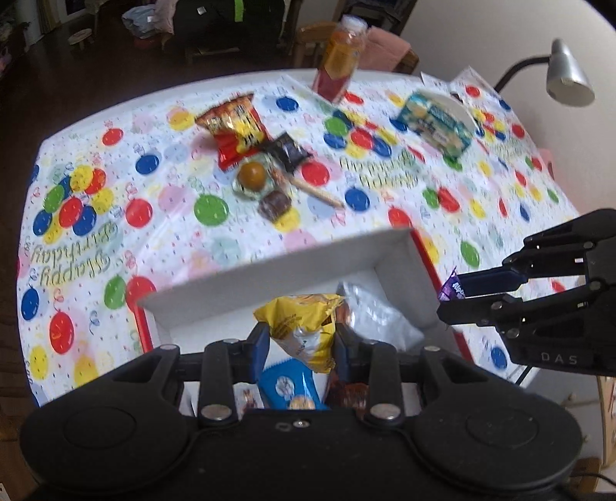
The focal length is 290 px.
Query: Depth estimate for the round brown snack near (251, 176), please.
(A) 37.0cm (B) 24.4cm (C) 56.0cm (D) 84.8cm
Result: A
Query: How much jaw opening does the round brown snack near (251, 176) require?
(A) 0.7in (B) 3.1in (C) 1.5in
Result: C
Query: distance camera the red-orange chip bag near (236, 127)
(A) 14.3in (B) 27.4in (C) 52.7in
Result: A
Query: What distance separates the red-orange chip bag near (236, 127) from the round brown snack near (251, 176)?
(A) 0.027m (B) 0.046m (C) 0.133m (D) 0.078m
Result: D
